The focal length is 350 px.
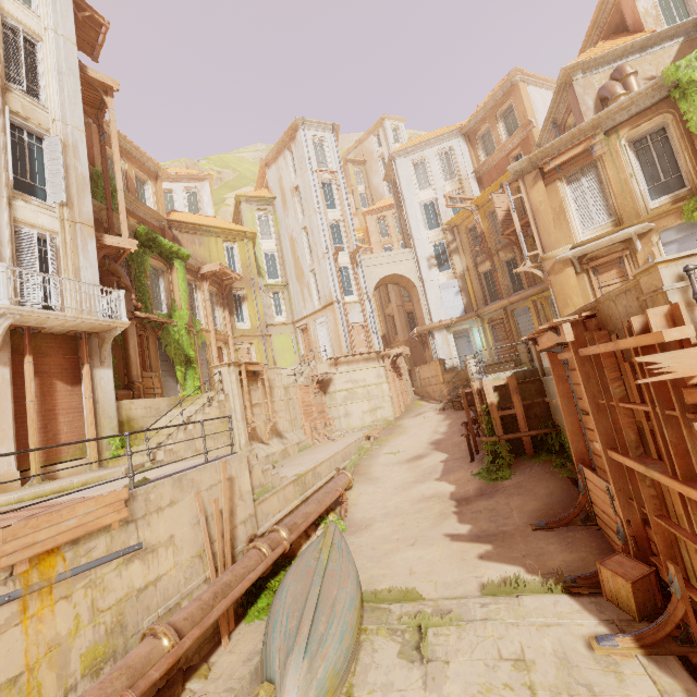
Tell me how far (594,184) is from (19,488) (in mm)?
22014

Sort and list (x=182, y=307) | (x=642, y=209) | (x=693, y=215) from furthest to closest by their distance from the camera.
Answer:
(x=182, y=307) → (x=642, y=209) → (x=693, y=215)

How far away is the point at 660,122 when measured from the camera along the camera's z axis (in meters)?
12.9

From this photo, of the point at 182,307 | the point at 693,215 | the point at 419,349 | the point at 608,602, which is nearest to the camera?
the point at 608,602

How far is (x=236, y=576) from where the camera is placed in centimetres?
686

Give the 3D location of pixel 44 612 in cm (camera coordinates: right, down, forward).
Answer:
(-387, 336, 443)

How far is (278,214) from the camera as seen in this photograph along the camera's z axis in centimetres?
3253

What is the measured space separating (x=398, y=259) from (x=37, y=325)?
25348 mm

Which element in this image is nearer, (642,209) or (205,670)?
(205,670)

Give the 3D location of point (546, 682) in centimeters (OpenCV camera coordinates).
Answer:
(283, 478, 499)

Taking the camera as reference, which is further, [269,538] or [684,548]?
[269,538]

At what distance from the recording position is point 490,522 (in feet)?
30.2

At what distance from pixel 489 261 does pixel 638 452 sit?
77.4 feet

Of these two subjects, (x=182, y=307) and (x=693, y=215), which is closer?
(x=693, y=215)

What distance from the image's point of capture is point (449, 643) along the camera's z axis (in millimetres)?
5984

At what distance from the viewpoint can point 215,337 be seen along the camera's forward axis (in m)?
22.7

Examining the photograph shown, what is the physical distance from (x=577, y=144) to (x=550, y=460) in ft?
41.6

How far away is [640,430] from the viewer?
228 inches

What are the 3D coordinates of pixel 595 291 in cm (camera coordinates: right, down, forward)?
(1024, -237, 1446)

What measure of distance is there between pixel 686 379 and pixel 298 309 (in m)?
28.5

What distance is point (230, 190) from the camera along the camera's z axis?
53500 mm

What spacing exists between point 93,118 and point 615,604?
2424 centimetres

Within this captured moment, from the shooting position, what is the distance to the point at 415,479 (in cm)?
1359
